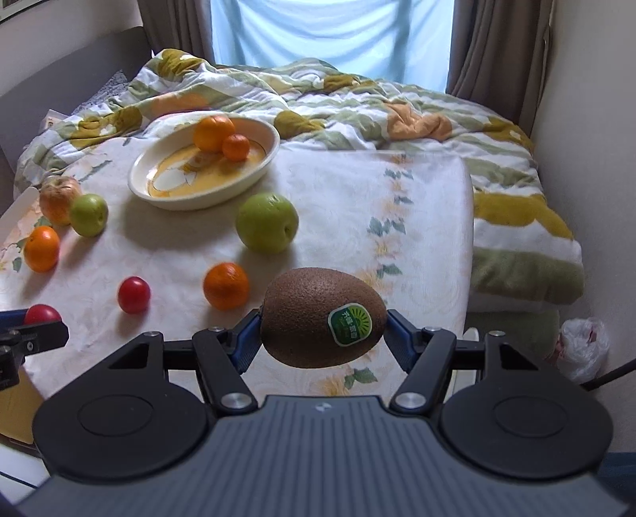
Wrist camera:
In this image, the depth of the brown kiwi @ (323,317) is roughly 4 inches.
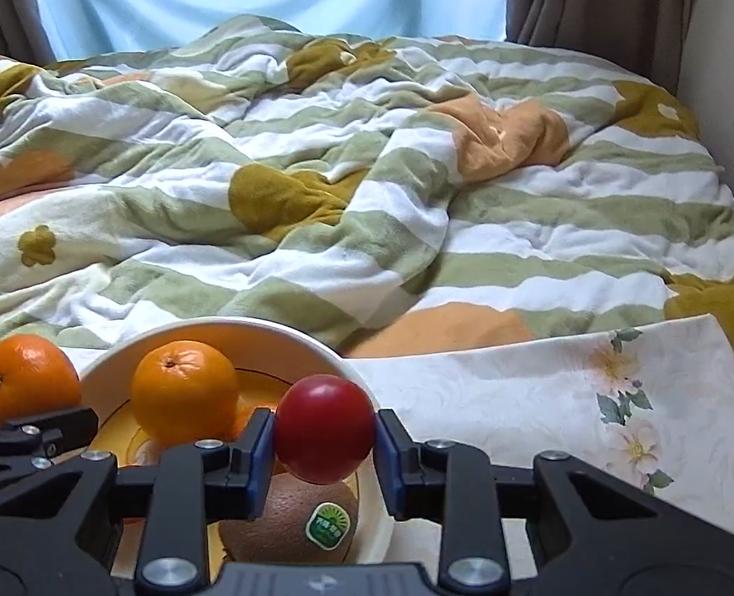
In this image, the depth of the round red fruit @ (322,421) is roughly 5 inches.
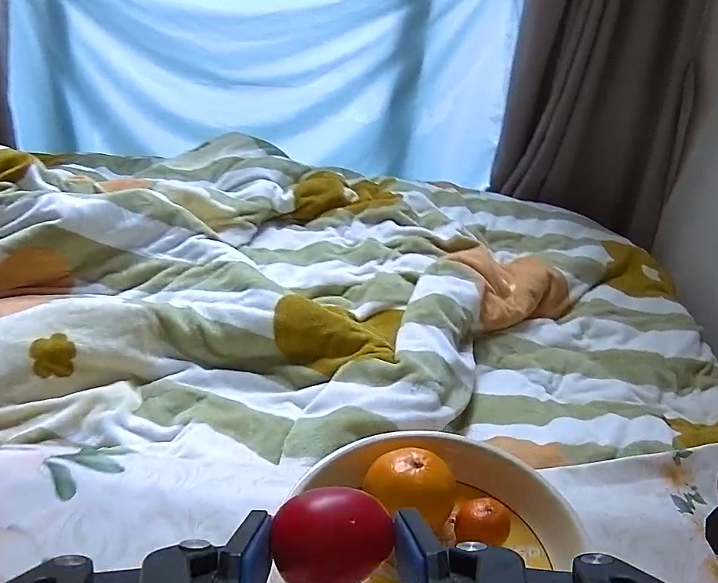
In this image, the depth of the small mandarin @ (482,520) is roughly 12 inches.
